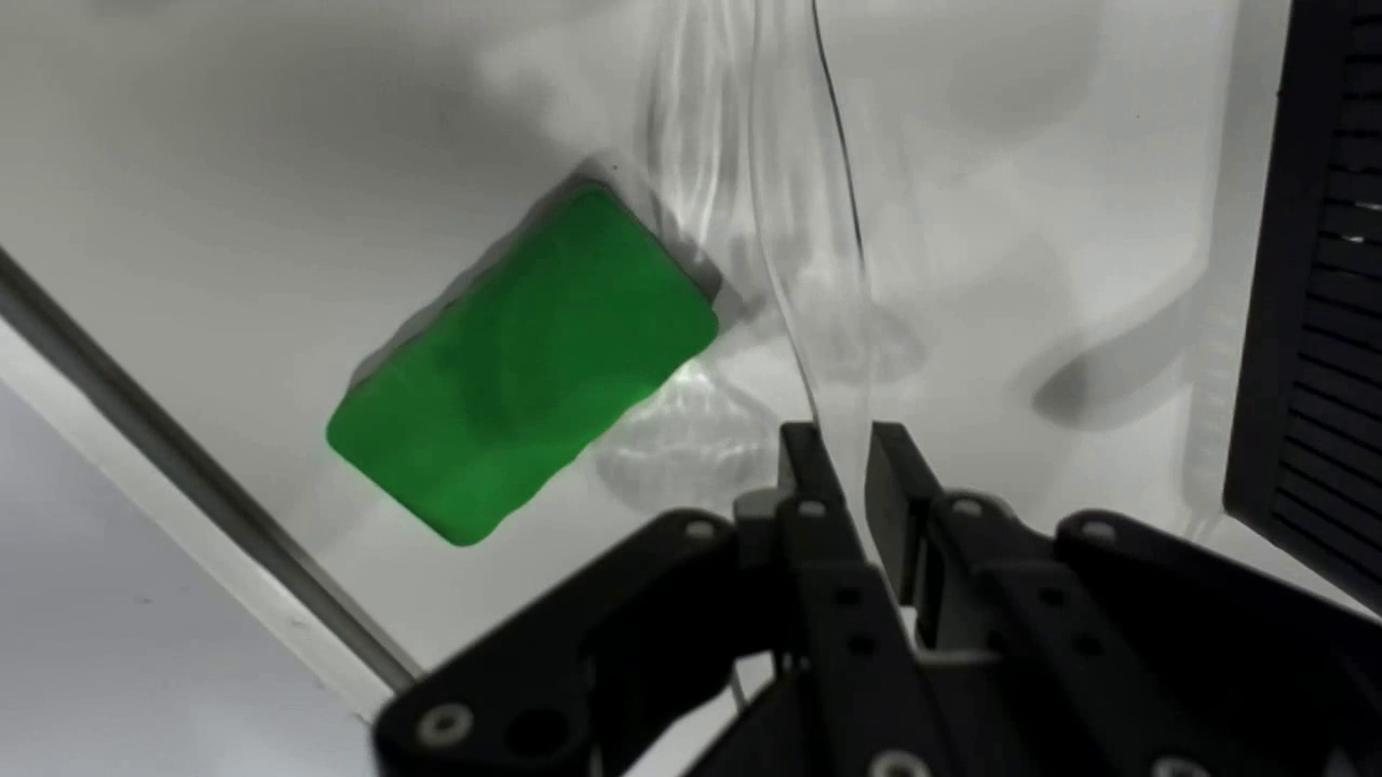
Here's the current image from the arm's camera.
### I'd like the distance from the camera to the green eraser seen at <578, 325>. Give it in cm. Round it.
22 centimeters

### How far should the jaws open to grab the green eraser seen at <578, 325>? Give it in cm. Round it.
5 centimeters

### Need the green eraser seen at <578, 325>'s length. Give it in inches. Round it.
4 inches

